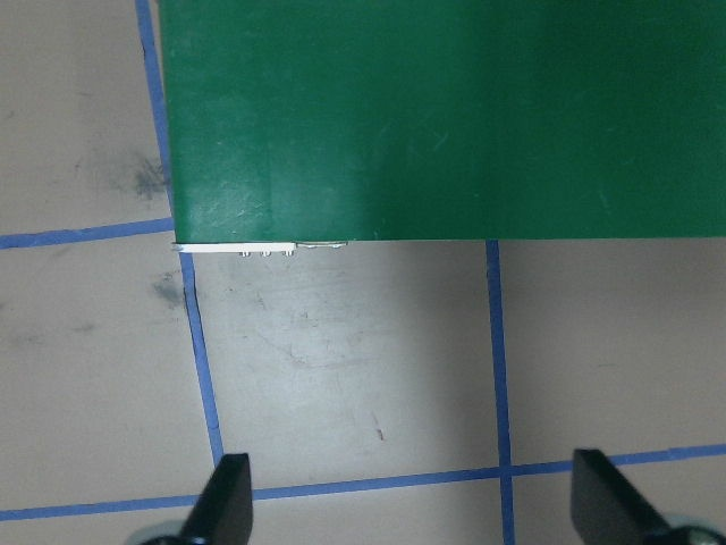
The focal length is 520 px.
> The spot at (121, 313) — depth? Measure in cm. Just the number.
42.3
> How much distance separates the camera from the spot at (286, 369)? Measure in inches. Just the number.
17.0
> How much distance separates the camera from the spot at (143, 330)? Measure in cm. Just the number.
42.6
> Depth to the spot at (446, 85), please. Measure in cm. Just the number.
32.3
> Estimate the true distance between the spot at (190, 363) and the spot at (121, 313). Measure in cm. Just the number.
6.7
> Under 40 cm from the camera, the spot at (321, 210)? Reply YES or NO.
YES
